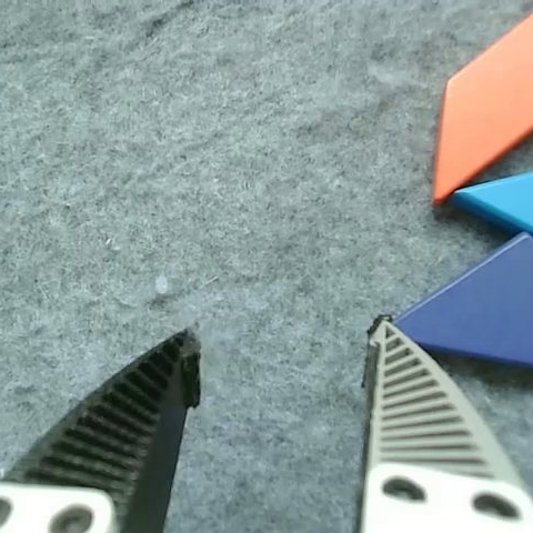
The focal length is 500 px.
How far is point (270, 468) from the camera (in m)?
0.145
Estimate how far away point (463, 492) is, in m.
0.070
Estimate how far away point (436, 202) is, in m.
0.140
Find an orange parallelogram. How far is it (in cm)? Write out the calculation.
Position in the image: (528, 74)
Endpoints: (474, 60), (531, 131)
Span in the image = √((531 - 474)² + (131 - 60)²) = 91 px
True span ≈ 2.6 cm
Distance from the camera = focal length · true span / span in the image = 500 · 2.6 / 91 = 14.3 cm
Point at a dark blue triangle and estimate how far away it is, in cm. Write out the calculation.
Position in the image: (512, 310)
Endpoints: (487, 358), (506, 243)
Span in the image = √((506 - 487)² + (358 - 243)²) = 117 px
True span ≈ 3.0 cm
Distance from the camera = focal length · true span / span in the image = 500 · 3.0 / 117 = 12.8 cm
